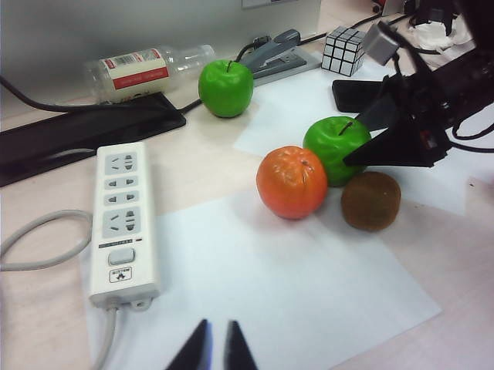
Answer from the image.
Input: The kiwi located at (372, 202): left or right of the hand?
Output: Right
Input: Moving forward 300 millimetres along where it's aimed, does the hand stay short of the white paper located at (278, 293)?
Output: No
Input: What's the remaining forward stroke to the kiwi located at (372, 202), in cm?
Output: 24.3 centimetres
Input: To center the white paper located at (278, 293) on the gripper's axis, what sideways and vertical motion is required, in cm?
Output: Right: 3.1 centimetres and down: 17.1 centimetres
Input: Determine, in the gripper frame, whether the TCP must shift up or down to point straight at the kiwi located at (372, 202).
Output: Down
